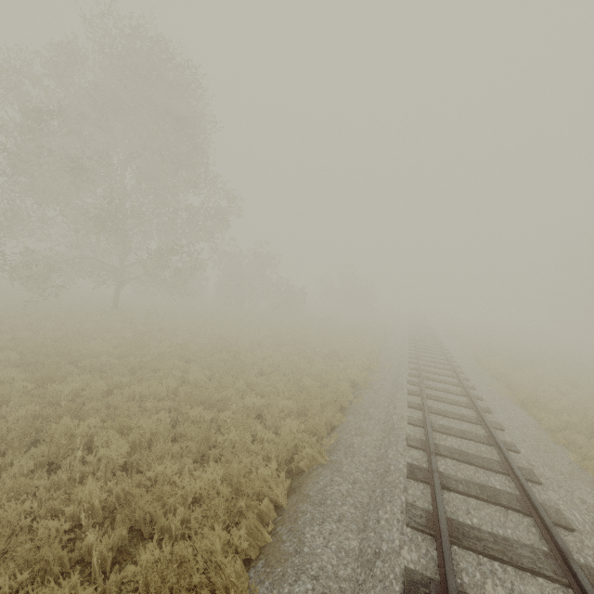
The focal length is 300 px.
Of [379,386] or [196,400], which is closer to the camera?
[196,400]

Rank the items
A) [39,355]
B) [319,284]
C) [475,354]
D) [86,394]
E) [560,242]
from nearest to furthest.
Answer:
[86,394] → [39,355] → [475,354] → [319,284] → [560,242]

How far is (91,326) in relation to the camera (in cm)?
1579

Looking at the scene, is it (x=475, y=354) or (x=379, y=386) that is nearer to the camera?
(x=379, y=386)

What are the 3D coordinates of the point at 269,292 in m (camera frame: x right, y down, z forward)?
(-2.83, -0.43, 30.66)

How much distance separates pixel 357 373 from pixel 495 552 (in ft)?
24.5

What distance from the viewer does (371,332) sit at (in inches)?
974

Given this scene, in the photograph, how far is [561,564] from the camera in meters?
3.95

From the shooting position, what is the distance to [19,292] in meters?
24.6

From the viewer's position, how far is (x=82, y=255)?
68.2ft

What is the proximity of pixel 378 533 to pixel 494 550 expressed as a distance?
1.55 m

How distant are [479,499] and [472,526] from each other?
869mm

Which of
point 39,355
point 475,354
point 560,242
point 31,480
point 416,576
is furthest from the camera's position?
point 560,242

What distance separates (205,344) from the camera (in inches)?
598

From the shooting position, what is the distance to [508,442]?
736 centimetres

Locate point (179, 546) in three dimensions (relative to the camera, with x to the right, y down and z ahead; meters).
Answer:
(-1.60, 3.40, 4.05)

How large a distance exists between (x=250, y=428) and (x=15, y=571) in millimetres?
4307

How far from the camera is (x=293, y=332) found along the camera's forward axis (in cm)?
1962

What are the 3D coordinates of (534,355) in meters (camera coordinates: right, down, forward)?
(18.09, 4.50, 22.66)

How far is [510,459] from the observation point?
6.18 metres

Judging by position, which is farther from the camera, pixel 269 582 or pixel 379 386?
pixel 379 386

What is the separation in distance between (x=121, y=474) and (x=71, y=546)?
4.38 feet
